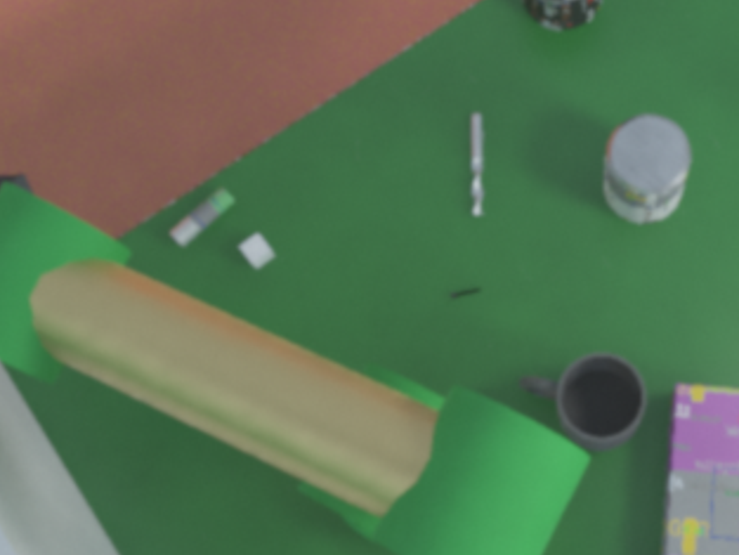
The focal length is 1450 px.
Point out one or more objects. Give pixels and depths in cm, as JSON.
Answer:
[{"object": "box", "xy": [709, 506], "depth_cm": 122.7}]

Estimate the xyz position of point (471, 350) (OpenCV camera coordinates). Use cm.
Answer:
(9.5, 6.8, 134.9)

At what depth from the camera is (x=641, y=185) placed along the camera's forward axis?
1247 millimetres

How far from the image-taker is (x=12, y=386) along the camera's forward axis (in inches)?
54.95

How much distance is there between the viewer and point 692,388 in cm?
125.0

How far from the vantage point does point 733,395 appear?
48.98 inches

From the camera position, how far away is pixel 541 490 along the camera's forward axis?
0.947 metres

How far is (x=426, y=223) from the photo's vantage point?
4.528 ft

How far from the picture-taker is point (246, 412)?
101.9 cm

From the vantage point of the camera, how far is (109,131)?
6.624 feet

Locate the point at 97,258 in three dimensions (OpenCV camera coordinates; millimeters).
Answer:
(-200, -14, 1113)
